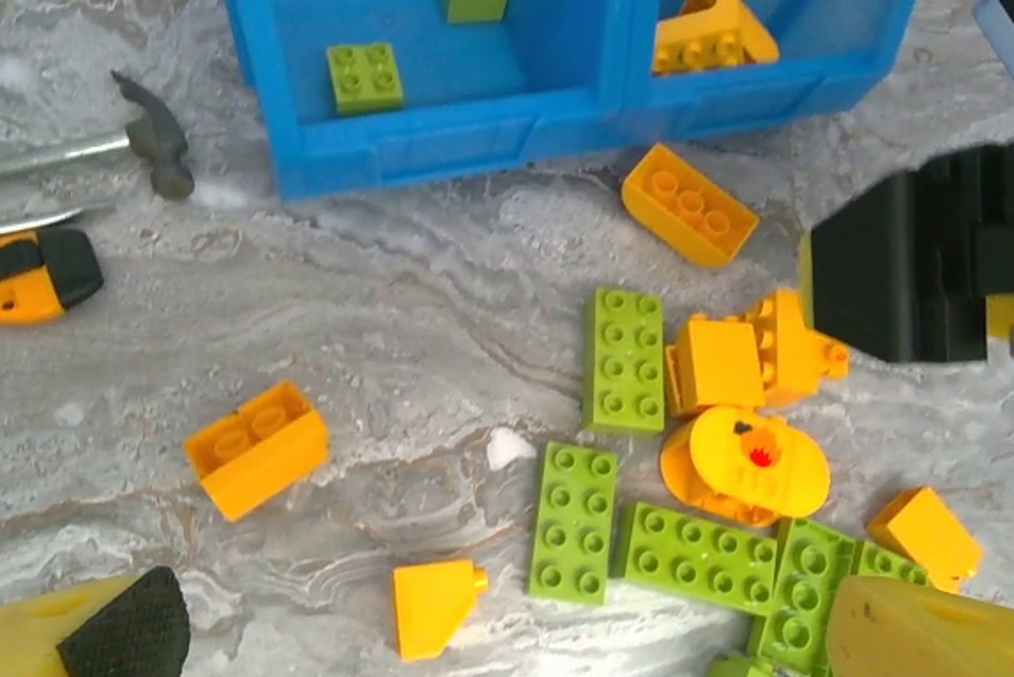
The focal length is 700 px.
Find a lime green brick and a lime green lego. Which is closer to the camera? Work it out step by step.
Lime green brick: at (363, 69), depth: about 33.0 cm
Lime green lego: at (672, 552), depth: about 28.2 cm
Depths: 28.2 < 33.0
Closer to the camera: lime green lego
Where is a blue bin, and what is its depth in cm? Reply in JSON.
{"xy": [555, 80], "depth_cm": 33.4}
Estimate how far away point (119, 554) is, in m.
0.264
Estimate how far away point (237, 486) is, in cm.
24.9
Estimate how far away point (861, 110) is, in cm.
41.0
